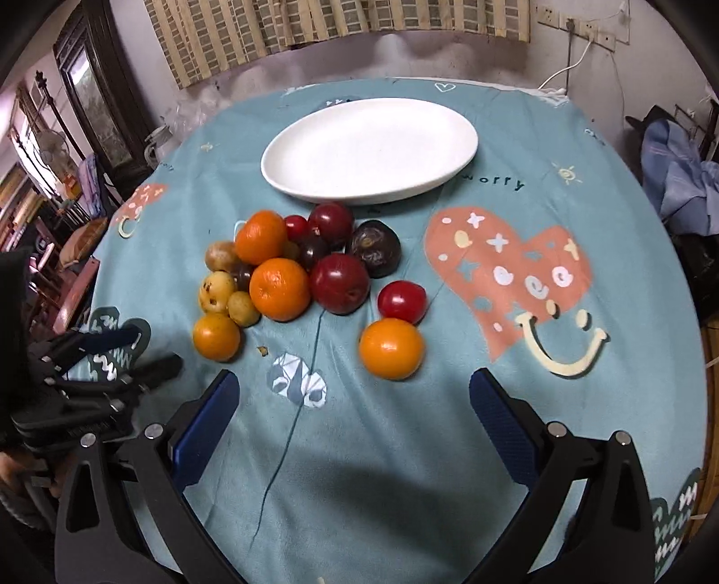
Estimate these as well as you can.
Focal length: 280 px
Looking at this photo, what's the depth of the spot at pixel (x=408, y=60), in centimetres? Depth: 73.3 centimetres.
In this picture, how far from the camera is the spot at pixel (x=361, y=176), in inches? Its depth is about 11.0 inches.
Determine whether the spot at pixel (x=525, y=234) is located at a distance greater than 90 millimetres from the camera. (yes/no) Yes.
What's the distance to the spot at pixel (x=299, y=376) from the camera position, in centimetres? About 18.4 centimetres.
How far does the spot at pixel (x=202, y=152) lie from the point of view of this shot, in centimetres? Somewhere near 42.2 centimetres.
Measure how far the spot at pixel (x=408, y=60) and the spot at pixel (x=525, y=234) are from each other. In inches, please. My estimate is 37.9 inches.
